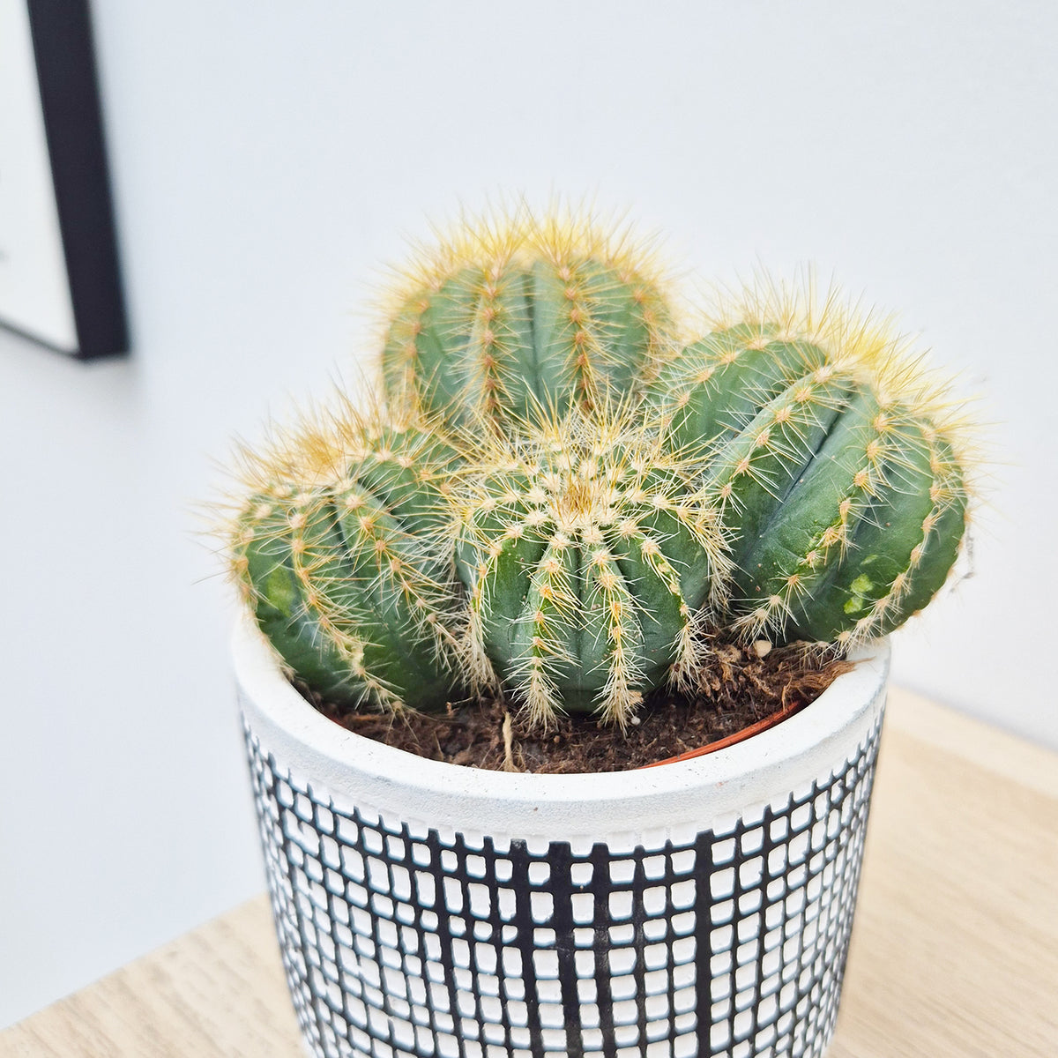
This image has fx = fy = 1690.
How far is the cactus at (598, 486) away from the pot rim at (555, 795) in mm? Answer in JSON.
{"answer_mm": 49}
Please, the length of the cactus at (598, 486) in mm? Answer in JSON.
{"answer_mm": 124}
